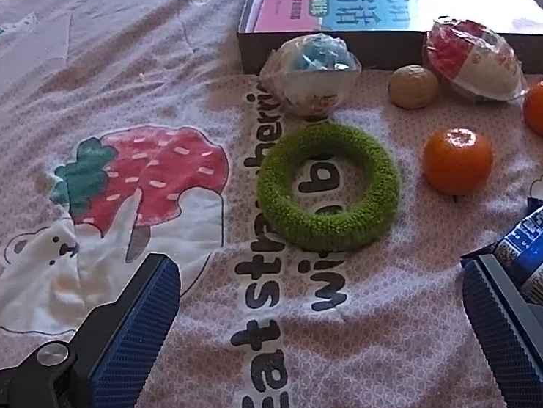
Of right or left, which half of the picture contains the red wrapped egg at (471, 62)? right
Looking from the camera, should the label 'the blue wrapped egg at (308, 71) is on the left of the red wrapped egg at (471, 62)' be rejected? no
